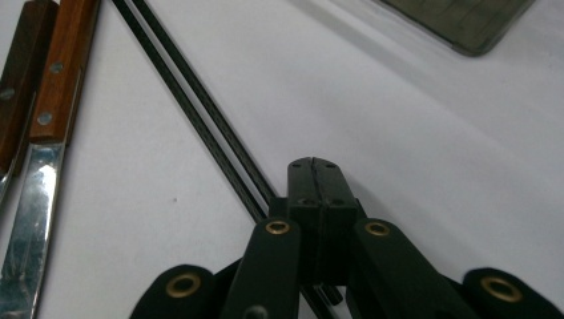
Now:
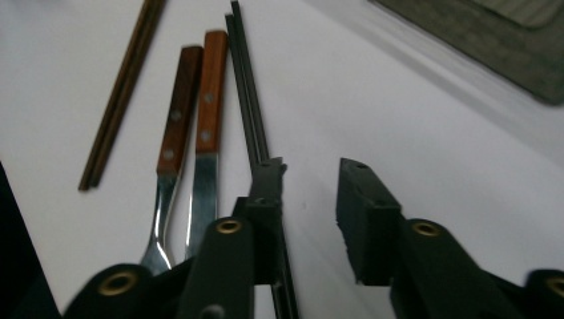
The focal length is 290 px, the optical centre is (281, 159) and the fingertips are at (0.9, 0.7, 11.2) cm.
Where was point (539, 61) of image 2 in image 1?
[459, 6]
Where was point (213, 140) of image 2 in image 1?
[54, 124]
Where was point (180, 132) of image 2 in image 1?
[11, 114]
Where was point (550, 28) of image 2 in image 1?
out of view
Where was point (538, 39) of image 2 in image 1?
out of view
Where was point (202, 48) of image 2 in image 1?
[56, 2]
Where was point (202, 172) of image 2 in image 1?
[37, 167]
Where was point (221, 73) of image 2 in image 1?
[84, 31]
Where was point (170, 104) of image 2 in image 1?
[2, 76]
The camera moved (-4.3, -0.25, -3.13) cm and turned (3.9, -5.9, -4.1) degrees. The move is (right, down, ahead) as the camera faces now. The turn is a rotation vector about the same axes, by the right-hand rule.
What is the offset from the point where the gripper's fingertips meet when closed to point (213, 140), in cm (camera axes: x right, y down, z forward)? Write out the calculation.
Match in image 1: (54, 124)
Lens distortion: small
With the camera's turn undone = (54, 124) rotated by (-3.9, 5.9, 4.1) degrees = (102, 132)
Parallax in x = 102 − 213 = -111 px
Pixels from centre = 102 − 281 = -179 px
Depth = (focal length × move right − pixels from centre × move ahead) ÷ parallax = (290 × (-4.3) − (-179) × (-3.13)) ÷ (-111) = (-1247 − 560.27) ÷ (-111) = -1807.27 ÷ (-111) = 16.3 cm
Right of the camera = (x − centre x) × depth ÷ focal length = (213 − 281) × 16.3 ÷ 290 = -3.8 cm
Down from the camera = (y − centre y) × depth ÷ focal length = (140 − 159) × 16.3 ÷ 290 = -1.1 cm
Offset = (right, down, depth) − fingertips = (-3.8, -1.1, 16.3) − (0.9, 0.7, 11.2) = (-4.7, -1.8, 5.1) cm
Between the fingers? no
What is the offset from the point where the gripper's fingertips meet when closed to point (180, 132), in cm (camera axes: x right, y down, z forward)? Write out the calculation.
Match in image 1: (11, 114)
Lens distortion: small
With the camera's turn undone = (11, 114) rotated by (-3.9, 5.9, 4.1) degrees = (67, 121)
Parallax in x = 67 − 180 = -113 px
Pixels from centre = 67 − 281 = -214 px
Depth = (focal length × move right − pixels from centre × move ahead) ÷ parallax = (290 × (-4.3) − (-214) × (-3.13)) ÷ (-113) = (-1247 − 669.82) ÷ (-113) = -1916.82 ÷ (-113) = 17.0 cm
Right of the camera = (x − centre x) × depth ÷ focal length = (180 − 281) × 17.0 ÷ 290 = -5.9 cm
Down from the camera = (y − centre y) × depth ÷ focal length = (132 − 159) × 17.0 ÷ 290 = -1.6 cm
Offset = (right, down, depth) − fingertips = (-5.9, -1.6, 17.0) − (0.9, 0.7, 11.2) = (-6.8, -2.3, 5.8) cm
Between the fingers? no
